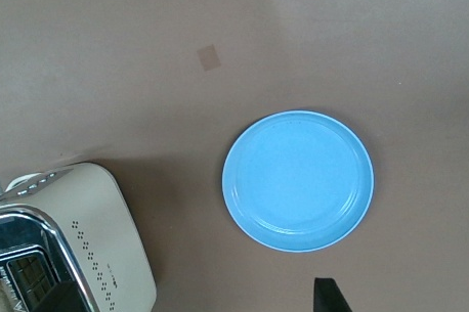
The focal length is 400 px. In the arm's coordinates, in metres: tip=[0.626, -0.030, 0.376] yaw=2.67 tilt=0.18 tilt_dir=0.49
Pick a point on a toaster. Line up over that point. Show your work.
Toaster: at (97, 236)
Spot straight below the gripper: (246, 117)
Offset right in the image ≈ -0.167 m
Offset up in the image ≈ -0.119 m
Image right, in the arm's axes = (cos(yaw), sin(yaw)) = (cos(2.67), sin(2.67)) = (-0.891, 0.454)
Image up, in the arm's axes = (-sin(yaw), cos(yaw)) = (-0.454, -0.891)
Move = offset right * image right + offset up * image up = -0.167 * (-0.891, 0.454) + (-0.119) * (-0.454, -0.891) = (0.203, 0.030) m
Target = tip + move = (0.626, -0.030) + (0.203, 0.030) = (0.829, 0.000) m
Distance to move = sqrt(0.203^2 + 0.030^2) = 0.205 m
Lined up before the move (within 0.02 m)? 0.205 >= 0.02, so no
